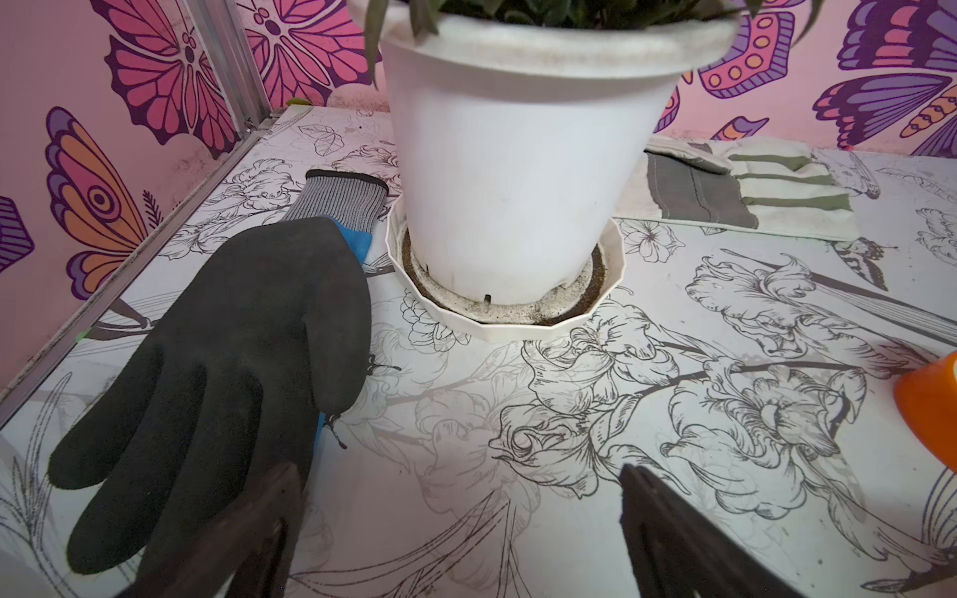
Operator: In the image, which direction should the black glove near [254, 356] be nudged to increase its distance from the potted plant, right or left?
Robot: Left.
Operator: Would nudging the black glove a little to the right in the camera's view make the gap between the black glove and the gripper larger or smaller?
Robot: Smaller.
Operator: Treating the picture as a map oriented with south at the top, which is further south: the potted plant or the black glove?
Robot: The potted plant.
Operator: Plotting raw top-origin pixel (x, y) centers on a standard y-up chart, which point sits nearer the chart's top, the black glove or the potted plant?
Robot: The black glove.
